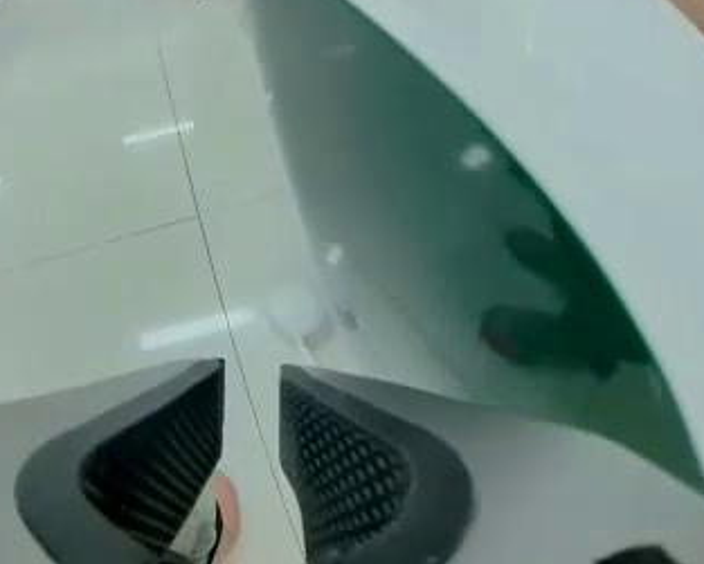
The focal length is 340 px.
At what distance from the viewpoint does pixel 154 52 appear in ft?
3.348

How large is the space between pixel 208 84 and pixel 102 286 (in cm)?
79.4

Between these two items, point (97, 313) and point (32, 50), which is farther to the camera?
point (32, 50)

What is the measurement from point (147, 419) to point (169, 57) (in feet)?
4.818

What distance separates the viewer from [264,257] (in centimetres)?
71.4

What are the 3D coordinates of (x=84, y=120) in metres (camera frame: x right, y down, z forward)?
(-0.871, -0.504, 0.798)

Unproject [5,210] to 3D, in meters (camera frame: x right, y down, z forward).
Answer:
(-0.937, -0.142, 0.613)

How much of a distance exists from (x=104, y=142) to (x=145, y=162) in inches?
7.62

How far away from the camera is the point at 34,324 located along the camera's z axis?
53.7 cm

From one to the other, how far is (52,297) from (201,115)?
26.84 inches

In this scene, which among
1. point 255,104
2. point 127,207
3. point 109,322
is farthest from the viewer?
point 255,104

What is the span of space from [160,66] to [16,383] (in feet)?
3.880

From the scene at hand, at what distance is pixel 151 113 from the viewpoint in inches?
33.67

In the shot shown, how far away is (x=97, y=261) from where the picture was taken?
628mm

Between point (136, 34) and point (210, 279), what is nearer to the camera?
point (210, 279)

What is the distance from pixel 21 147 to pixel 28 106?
278 mm

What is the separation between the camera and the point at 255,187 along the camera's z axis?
791 mm

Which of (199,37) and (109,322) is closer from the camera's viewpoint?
(109,322)

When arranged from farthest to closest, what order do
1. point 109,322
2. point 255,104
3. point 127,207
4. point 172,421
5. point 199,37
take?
point 199,37
point 255,104
point 127,207
point 109,322
point 172,421

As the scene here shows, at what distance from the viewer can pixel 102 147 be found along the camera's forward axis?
2.513 ft

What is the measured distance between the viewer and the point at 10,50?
936 mm

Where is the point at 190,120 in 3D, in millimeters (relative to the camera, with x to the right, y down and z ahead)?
(-482, -485, 867)

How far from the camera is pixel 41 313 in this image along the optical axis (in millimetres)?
550
